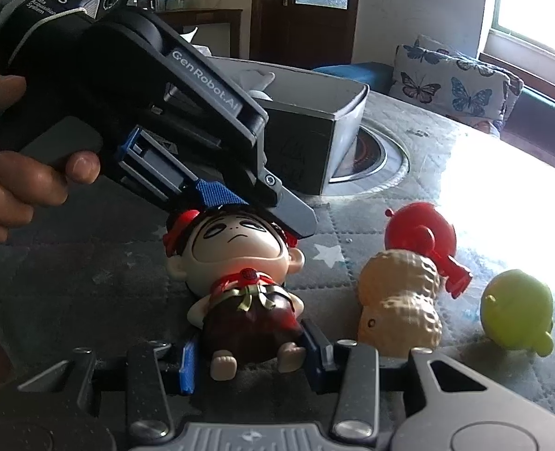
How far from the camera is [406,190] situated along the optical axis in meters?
0.318

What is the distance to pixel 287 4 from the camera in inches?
88.05

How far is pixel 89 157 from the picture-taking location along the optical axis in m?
0.143

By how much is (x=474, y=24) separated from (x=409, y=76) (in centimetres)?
60.1

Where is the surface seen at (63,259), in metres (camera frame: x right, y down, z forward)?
(-0.149, 0.022, 0.208)

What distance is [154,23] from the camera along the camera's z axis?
115 millimetres

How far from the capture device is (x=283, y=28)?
231.6cm

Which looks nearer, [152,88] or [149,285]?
[152,88]

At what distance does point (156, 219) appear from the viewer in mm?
250

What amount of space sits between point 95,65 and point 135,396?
12.8cm

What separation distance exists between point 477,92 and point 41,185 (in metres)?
1.688

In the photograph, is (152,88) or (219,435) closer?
(219,435)

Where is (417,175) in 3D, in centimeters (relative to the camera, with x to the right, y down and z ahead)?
(15.2, -5.5, 35.1)

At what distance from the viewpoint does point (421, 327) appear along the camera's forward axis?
0.146m

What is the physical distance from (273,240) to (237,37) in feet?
8.807

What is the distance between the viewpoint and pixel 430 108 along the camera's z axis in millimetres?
1444

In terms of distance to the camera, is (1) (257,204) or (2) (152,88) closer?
(2) (152,88)

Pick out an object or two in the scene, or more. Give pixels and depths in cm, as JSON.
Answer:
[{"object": "grey box", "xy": [322, 127], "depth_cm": 26.1}, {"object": "doll figurine", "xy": [247, 290], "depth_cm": 11.8}, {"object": "quilted worktop", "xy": [121, 248], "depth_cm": 22.3}]
